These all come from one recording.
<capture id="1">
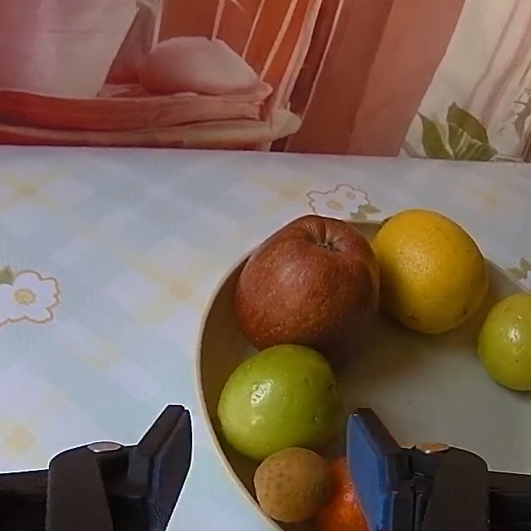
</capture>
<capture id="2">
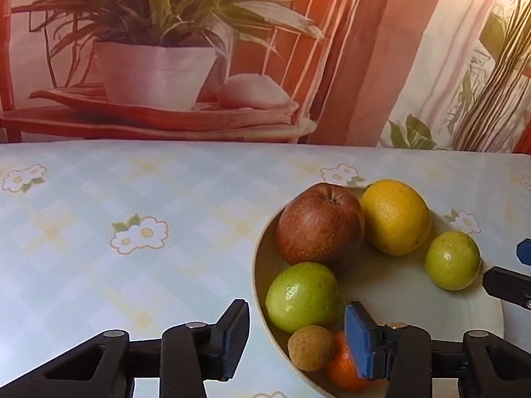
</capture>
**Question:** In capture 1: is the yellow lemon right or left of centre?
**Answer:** Right.

